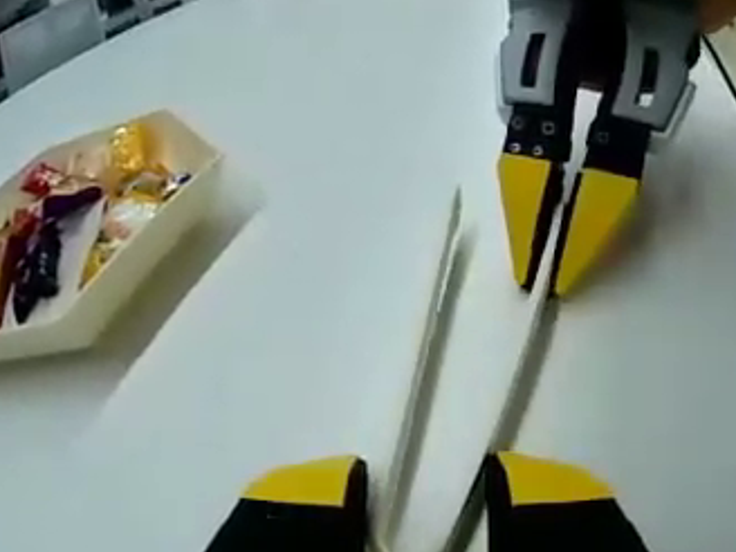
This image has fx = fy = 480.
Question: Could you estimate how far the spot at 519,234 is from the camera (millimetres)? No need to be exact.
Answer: Approximately 167 mm.

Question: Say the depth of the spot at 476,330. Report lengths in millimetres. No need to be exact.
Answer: Approximately 162 mm.

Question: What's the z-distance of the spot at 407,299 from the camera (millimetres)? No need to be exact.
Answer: Approximately 178 mm.

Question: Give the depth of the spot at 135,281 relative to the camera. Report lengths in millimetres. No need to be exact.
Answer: Approximately 193 mm.

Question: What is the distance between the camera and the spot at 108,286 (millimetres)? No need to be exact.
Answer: Approximately 173 mm.

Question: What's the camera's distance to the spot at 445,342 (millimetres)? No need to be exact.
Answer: Approximately 161 mm.

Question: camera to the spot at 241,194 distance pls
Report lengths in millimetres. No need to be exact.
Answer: Approximately 254 mm.

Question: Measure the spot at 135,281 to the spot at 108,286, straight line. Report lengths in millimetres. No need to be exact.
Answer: Approximately 20 mm.

